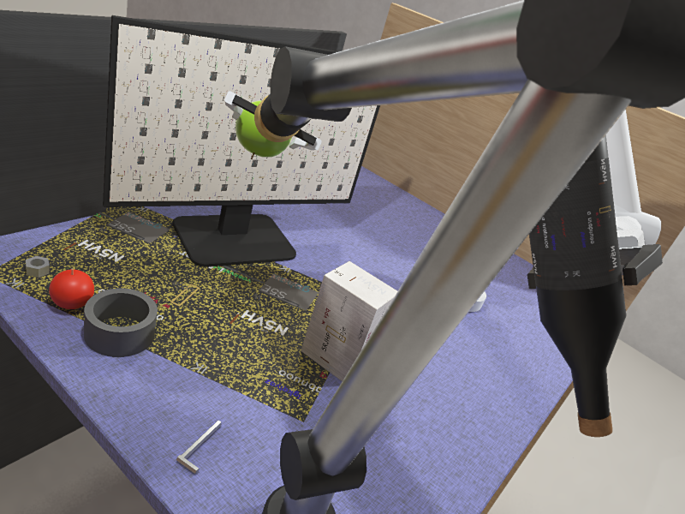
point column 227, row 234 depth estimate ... 111 cm.
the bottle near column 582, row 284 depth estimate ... 49 cm.
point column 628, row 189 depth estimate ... 76 cm.
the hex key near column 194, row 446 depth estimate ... 69 cm.
